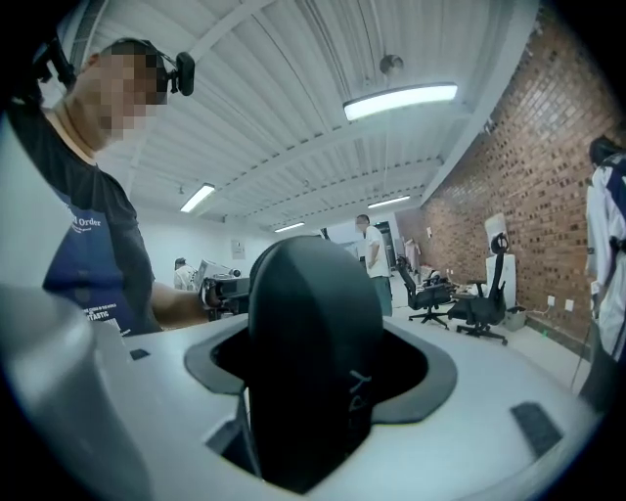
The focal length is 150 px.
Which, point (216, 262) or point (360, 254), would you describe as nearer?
point (216, 262)

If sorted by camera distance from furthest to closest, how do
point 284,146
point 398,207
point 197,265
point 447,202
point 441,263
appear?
point 398,207
point 441,263
point 197,265
point 447,202
point 284,146

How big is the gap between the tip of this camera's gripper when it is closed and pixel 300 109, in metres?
2.10

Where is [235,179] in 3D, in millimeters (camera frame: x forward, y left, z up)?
(2484, 1520, 1273)

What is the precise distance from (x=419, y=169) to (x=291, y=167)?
2658 millimetres

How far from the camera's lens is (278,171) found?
2545 millimetres

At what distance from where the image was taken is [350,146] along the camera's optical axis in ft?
6.95

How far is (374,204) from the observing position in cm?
384.9

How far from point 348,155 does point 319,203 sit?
207.1 cm

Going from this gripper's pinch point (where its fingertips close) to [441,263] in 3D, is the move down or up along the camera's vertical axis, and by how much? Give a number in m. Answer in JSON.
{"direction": "down", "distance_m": 0.433}

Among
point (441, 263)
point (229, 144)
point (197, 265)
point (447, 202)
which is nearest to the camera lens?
point (229, 144)

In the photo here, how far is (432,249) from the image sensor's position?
12.691 feet

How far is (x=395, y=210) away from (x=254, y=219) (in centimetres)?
460.3

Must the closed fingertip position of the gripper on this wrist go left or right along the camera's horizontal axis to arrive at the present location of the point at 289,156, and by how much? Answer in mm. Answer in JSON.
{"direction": "left", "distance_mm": 384}

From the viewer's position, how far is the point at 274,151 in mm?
2006

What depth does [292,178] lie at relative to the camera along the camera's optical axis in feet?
9.35

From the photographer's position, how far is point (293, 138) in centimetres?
182.5

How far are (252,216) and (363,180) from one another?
3311 mm

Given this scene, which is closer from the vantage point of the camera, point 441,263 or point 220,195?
point 220,195

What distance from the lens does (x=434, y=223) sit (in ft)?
11.31

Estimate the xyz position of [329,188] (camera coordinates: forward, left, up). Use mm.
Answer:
(3346, -336, 1367)

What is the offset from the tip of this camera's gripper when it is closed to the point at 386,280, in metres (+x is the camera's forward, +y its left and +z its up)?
(1.936, -1.076, -0.455)

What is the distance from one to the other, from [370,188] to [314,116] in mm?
2684

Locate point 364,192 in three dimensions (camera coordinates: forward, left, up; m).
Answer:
(3.943, -1.402, 1.533)

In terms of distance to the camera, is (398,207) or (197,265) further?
(398,207)

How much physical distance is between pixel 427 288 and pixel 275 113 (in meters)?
2.87

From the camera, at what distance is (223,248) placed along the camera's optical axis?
147.35 inches
